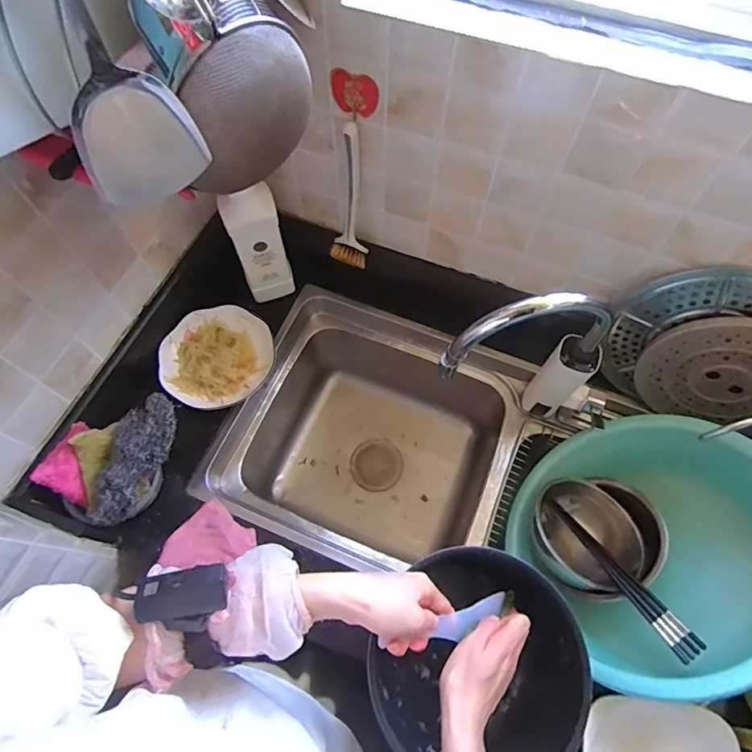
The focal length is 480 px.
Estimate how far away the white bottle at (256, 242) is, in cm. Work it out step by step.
Edge pixels: (242, 190), (277, 299)
True span across the view ≈ 18.7 cm
Span in pixels = sqrt((277 - 242)^2 + (299 - 190)^2) = 114 px
Distance = focal length * true span / span in pixels = 480 * 18.7 / 114 = 78.7 cm
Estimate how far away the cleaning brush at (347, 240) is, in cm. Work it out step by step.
Edge pixels: (355, 121), (340, 262)
True span across the view ≈ 21.1 cm
Span in pixels = sqrt((355 - 340)^2 + (262 - 121)^2) = 142 px
Distance = focal length * true span / span in pixels = 480 * 21.1 / 142 = 71.3 cm
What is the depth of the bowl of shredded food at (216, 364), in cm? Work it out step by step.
Edge pixels: (157, 356), (274, 356)
True span across the view ≈ 19.9 cm
Span in pixels = 274 - 157 = 117 px
Distance = focal length * true span / span in pixels = 480 * 19.9 / 117 = 81.6 cm
